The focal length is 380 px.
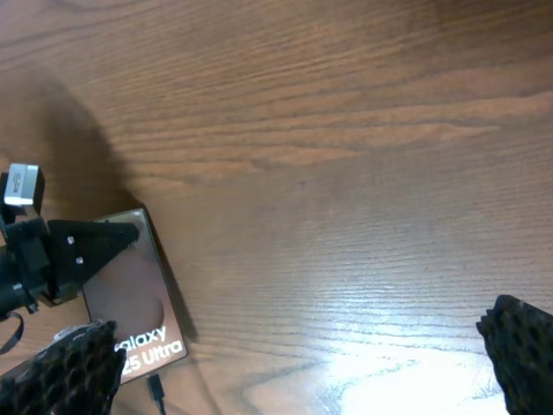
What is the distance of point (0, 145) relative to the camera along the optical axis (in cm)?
51.2

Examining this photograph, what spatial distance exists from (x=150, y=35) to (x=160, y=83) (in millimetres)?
55

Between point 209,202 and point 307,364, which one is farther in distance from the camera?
point 209,202

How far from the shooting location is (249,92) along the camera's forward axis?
1.181 ft

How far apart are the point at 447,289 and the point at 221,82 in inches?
11.05

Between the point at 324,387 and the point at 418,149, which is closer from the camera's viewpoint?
the point at 418,149

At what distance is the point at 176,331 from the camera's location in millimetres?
387

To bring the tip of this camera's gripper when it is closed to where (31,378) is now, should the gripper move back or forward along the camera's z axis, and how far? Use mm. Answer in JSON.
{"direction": "back", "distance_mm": 25}

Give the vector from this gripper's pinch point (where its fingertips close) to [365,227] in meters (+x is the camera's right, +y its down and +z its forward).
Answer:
(0.075, -0.017, 0.226)

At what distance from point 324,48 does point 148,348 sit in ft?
1.093

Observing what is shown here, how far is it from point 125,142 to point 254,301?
0.752 feet

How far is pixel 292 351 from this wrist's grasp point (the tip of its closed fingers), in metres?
0.277

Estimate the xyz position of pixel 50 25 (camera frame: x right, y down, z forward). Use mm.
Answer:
(-280, -225, 466)

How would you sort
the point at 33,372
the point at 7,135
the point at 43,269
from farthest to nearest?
the point at 7,135 > the point at 43,269 > the point at 33,372

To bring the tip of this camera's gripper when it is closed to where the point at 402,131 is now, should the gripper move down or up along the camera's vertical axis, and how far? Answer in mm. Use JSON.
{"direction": "up", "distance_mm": 97}

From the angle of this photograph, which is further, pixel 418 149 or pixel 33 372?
pixel 418 149

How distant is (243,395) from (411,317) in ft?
0.616

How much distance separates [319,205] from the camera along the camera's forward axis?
0.337 meters

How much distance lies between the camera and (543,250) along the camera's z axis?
10.61 inches

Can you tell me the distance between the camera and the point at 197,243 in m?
0.390

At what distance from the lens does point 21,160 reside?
49.6 centimetres

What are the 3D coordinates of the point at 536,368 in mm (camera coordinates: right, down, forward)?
(49, 30, 68)

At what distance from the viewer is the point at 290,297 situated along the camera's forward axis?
351mm

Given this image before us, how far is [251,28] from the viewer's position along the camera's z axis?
357 millimetres

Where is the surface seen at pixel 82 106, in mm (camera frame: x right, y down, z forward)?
(-230, -120, 448)

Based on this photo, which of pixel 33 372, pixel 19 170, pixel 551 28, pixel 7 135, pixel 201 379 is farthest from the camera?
pixel 7 135

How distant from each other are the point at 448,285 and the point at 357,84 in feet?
0.601
